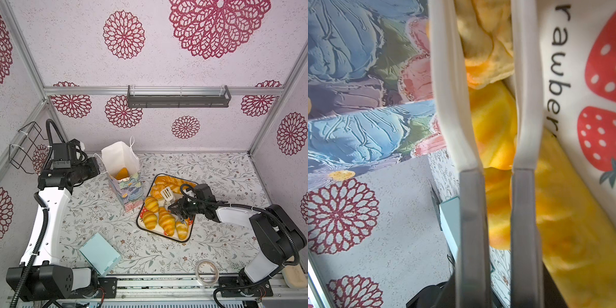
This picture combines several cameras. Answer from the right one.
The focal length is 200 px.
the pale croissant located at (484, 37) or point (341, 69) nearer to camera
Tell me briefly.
the pale croissant located at (484, 37)
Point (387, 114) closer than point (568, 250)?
no
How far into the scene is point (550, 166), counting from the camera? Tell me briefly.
Around 12 cm.
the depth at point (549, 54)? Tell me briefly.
The depth is 11 cm.
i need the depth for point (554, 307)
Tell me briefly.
Approximately 6 cm.
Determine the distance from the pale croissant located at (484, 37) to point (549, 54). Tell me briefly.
~4 cm
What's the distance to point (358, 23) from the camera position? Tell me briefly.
21 cm.
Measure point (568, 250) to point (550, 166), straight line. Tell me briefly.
Approximately 4 cm.
